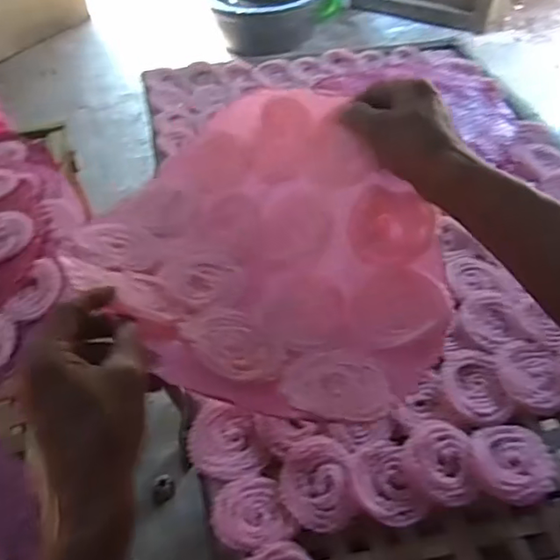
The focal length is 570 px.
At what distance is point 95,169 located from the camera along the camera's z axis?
2.167 metres

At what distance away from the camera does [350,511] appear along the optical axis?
0.516 metres

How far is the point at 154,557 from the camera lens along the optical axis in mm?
1352

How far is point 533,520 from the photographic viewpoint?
1.694 ft

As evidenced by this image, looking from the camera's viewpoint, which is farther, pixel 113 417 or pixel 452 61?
pixel 452 61

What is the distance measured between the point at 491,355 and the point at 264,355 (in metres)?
0.293

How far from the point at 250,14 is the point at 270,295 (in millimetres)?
2321

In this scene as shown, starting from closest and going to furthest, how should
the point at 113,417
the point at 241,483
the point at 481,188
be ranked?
the point at 113,417, the point at 481,188, the point at 241,483

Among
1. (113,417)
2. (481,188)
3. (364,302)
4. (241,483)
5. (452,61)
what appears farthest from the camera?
(452,61)

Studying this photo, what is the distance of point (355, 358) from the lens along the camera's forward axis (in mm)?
440

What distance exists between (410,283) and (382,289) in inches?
0.92

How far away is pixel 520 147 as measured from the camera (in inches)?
32.76

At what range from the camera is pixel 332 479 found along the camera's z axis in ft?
1.738

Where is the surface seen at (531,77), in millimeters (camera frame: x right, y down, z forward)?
(1096, -884, 2504)

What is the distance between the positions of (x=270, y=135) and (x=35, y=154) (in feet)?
1.459

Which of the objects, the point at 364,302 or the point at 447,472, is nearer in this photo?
the point at 364,302

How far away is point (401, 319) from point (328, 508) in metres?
0.190

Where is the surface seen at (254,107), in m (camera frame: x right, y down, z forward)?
(-0.025, -0.169, 0.559)

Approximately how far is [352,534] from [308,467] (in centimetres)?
6.7

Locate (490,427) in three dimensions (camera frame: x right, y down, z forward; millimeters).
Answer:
(206, 144, 570)

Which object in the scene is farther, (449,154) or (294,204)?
(294,204)

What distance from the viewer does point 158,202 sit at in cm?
56.5

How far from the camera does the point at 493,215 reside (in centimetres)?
40.5
